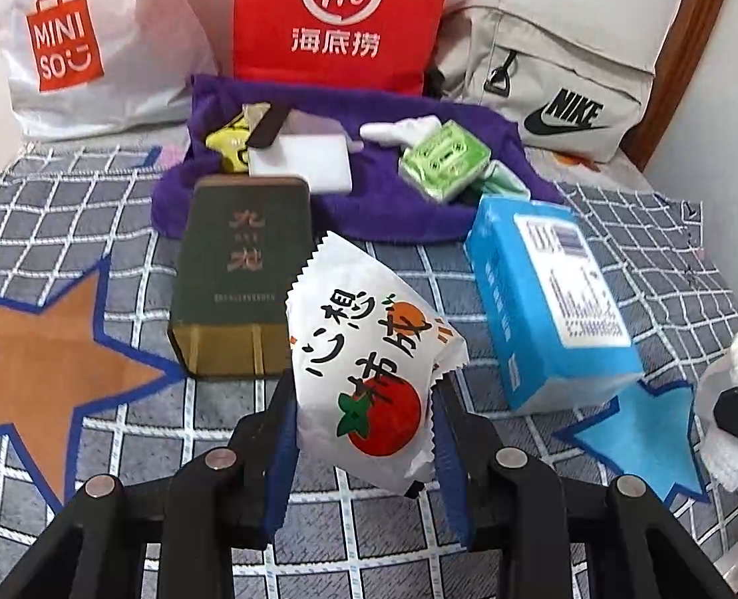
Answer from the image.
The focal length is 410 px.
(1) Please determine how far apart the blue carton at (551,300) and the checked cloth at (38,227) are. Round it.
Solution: 41 centimetres
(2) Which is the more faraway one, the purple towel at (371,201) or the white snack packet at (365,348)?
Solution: the purple towel
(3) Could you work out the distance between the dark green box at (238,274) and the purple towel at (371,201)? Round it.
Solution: 13 centimetres
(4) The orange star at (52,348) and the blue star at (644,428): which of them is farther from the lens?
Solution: the blue star
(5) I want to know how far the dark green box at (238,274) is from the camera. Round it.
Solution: 21 centimetres
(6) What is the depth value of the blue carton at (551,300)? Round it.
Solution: 24 centimetres
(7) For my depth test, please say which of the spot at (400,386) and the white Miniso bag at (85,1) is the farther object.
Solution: the white Miniso bag at (85,1)
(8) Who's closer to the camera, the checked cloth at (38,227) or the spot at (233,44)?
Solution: the checked cloth at (38,227)
